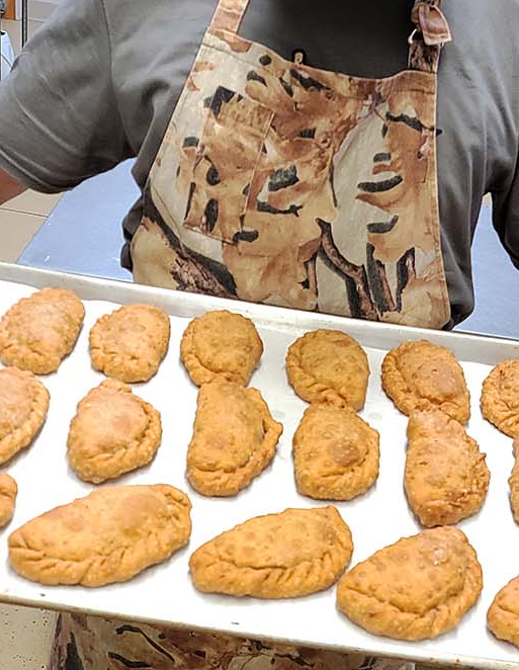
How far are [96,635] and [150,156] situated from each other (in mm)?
603

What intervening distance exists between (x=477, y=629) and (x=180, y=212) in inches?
24.5

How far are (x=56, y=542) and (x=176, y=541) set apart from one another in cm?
12

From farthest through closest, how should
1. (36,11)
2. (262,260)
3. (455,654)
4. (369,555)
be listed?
(36,11) → (262,260) → (369,555) → (455,654)

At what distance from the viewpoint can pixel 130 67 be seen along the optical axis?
4.38ft

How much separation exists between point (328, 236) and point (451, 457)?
318mm

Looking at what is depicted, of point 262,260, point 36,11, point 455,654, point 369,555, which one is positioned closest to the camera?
point 455,654

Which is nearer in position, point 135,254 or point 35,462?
point 35,462

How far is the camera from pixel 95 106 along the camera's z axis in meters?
1.38

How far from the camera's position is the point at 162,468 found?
1.23m

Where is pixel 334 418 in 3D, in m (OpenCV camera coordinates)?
(0.09, 0.10, 1.25)

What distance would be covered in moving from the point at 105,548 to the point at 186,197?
483mm

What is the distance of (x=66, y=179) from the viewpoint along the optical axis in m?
1.46

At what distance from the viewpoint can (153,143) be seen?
135 cm

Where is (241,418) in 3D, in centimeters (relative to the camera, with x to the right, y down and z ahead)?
(-2, 10, 123)

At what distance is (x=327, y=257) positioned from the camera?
1350 millimetres

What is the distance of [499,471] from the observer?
1277mm

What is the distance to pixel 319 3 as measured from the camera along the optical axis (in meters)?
1.29

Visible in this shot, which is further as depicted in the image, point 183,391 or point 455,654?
point 183,391

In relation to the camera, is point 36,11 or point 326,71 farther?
point 36,11

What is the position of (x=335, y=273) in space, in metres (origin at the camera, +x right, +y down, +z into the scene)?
(0.10, -0.08, 1.36)

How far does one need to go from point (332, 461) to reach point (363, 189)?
1.10ft

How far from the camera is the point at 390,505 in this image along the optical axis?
1.23 metres
